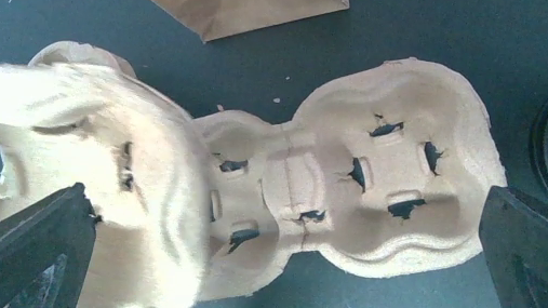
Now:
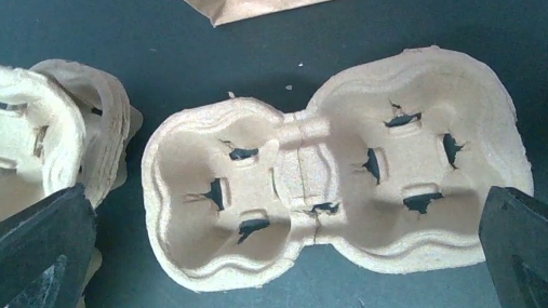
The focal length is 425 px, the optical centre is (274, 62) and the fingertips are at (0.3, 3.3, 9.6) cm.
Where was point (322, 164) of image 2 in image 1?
[308, 173]
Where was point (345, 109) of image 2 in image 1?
[330, 120]
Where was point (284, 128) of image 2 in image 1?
[272, 139]
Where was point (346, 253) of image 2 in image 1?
[332, 259]
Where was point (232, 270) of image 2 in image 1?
[223, 280]
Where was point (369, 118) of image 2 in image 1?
[353, 128]
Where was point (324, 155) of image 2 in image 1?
[310, 164]
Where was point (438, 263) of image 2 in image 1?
[420, 265]
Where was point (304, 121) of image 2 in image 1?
[290, 132]
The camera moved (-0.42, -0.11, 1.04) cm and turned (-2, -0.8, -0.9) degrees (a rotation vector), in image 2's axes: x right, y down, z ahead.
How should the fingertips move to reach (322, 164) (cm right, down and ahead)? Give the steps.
In image 1: (308, 173)
Lens distortion: small
Corrected for the turn = (308, 173) rotated by (2, 0.8, 0.9) degrees = (312, 158)
Disparity in x = 312 − 322 = -10 px
Pixels from centre = 312 − 274 = 38 px
Depth = (focal length × move right − pixels from centre × move ahead) ÷ disparity = (425 × (-0.42) − 38 × 1.04) ÷ (-10) = (-178.5 − 39.52) ÷ (-10) = -218.02 ÷ (-10) = 21.8 cm
Right of the camera = (x − centre x) × depth ÷ focal length = (322 − 274) × 21.8 ÷ 425 = 2.5 cm
Down from the camera = (y − centre y) × depth ÷ focal length = (164 − 62) × 21.8 ÷ 425 = 5.2 cm
From the fingertips = (right, down, depth) − fingertips = (2.5, 5.2, 21.8) − (0.3, 3.3, 9.6) = (2.2, 1.9, 12.2) cm
Would the fingertips close on that exact spot? no
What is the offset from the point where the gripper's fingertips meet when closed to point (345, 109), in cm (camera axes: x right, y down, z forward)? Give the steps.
In image 1: (330, 120)
Lens distortion: small
Corrected for the turn = (330, 120) rotated by (2, 0.8, 0.9) degrees = (335, 106)
Disparity in x = 335 − 345 = -10 px
Pixels from centre = 335 − 274 = 61 px
Depth = (focal length × move right − pixels from centre × move ahead) ÷ disparity = (425 × (-0.42) − 61 × 1.04) ÷ (-10) = (-178.5 − 63.44) ÷ (-10) = -241.94 ÷ (-10) = 24.2 cm
Right of the camera = (x − centre x) × depth ÷ focal length = (345 − 274) × 24.2 ÷ 425 = 4.0 cm
Down from the camera = (y − centre y) × depth ÷ focal length = (109 − 62) × 24.2 ÷ 425 = 2.7 cm
From the fingertips = (right, down, depth) − fingertips = (4.0, 2.7, 24.2) − (0.3, 3.3, 9.6) = (3.7, -0.6, 14.6) cm
Would the fingertips close on that exact spot? no
